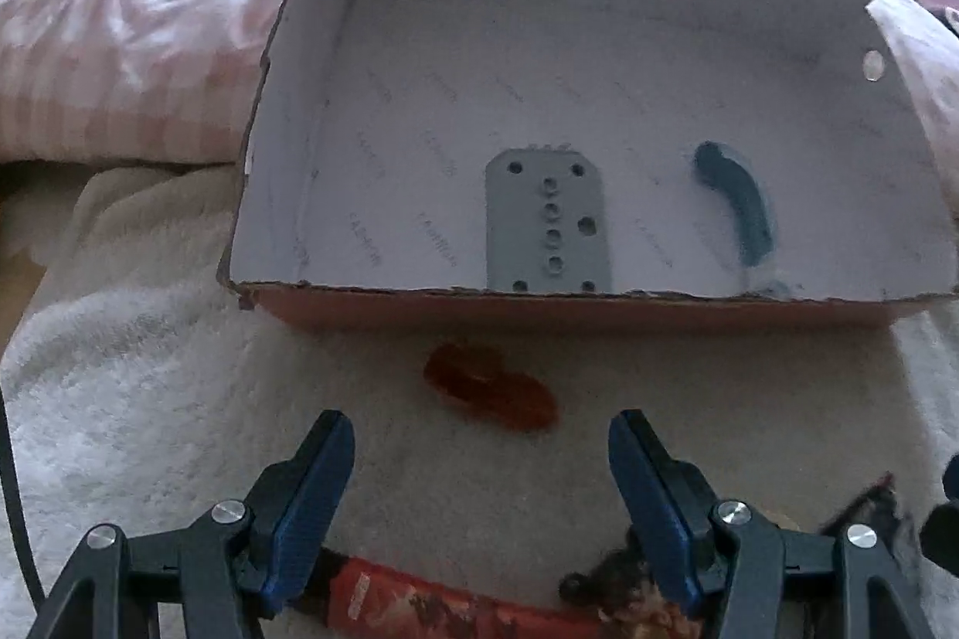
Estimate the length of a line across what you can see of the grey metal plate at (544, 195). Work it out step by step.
Real size ≈ 4.3 cm
Edge pixels: (487, 222), (605, 220)
Apparent size = √((605 − 487)² + (222 − 220)²) = 118 px
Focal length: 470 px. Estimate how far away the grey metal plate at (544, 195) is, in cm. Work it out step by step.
Depth = focal length × real size / apparent size = 470 × 4.3 / 118 = 17.1 cm
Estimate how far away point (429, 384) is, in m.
0.147
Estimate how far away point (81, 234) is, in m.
0.176
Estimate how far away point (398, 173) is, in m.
0.173
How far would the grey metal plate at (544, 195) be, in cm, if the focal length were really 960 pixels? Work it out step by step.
Depth = focal length × real size / apparent size = 960 × 4.3 / 118 = 35.0 cm
